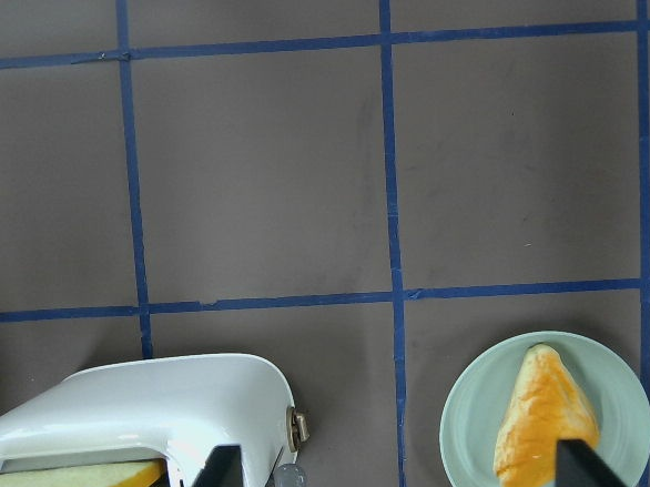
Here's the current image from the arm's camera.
right shift needed to reach the knob at [291, 479]? Reply YES or NO.
NO

Is the knob at [291, 479] still farther away than 0.1 metres along the line the tool tip is pointing? Reply YES or NO.
YES

